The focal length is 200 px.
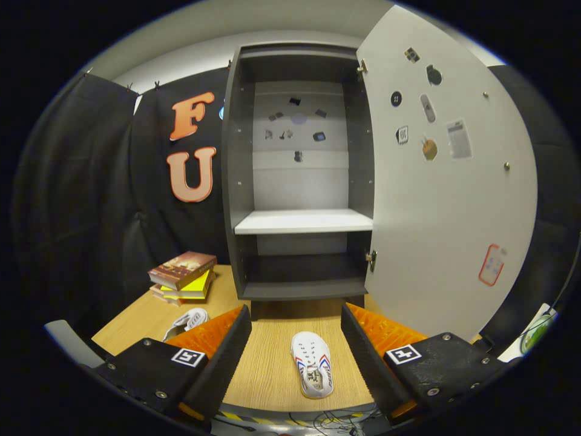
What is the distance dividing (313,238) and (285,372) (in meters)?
0.516

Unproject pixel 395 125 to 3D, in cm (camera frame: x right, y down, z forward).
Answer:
(18.7, -19.6, 28.5)

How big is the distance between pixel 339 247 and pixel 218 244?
57.8 cm

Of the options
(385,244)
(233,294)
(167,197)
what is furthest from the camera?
(167,197)

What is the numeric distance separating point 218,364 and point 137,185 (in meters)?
1.106

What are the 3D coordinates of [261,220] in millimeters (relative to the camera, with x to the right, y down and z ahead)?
(-74, 8, 506)

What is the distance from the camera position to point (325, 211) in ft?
2.068

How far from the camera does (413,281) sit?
26.4 centimetres

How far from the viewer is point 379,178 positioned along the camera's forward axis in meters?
0.379

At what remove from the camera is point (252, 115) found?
1.975ft

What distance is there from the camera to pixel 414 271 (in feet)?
0.870

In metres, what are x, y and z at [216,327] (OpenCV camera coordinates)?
(-0.049, 0.081, 0.104)

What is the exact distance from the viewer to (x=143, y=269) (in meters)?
0.789

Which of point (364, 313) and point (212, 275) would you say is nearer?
point (364, 313)

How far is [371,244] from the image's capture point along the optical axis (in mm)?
435

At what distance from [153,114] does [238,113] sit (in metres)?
0.818

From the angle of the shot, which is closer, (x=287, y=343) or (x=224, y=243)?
(x=287, y=343)

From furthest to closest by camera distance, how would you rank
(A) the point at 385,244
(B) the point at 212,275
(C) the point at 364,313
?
(B) the point at 212,275 > (A) the point at 385,244 > (C) the point at 364,313

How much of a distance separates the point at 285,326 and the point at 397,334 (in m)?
0.443

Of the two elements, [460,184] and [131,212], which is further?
[131,212]

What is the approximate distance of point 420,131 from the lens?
22.0 cm

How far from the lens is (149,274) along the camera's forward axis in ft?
1.724

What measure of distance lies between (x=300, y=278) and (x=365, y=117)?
0.532 m
